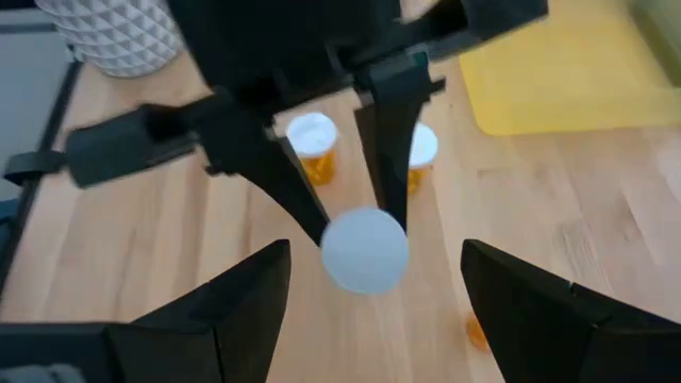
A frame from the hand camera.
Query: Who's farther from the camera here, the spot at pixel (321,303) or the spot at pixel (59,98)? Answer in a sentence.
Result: The spot at pixel (59,98) is further.
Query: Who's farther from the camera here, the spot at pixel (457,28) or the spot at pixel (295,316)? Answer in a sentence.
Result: The spot at pixel (295,316) is further.
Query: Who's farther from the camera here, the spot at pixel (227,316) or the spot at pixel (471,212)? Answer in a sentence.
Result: The spot at pixel (471,212) is further.
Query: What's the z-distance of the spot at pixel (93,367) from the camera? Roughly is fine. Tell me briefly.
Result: Approximately 4 centimetres.
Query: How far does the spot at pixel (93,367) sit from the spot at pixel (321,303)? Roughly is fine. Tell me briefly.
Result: About 28 centimetres apart.
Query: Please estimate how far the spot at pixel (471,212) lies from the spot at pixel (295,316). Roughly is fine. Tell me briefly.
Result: Around 19 centimetres.
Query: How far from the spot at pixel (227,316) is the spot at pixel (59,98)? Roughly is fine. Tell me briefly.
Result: 51 centimetres
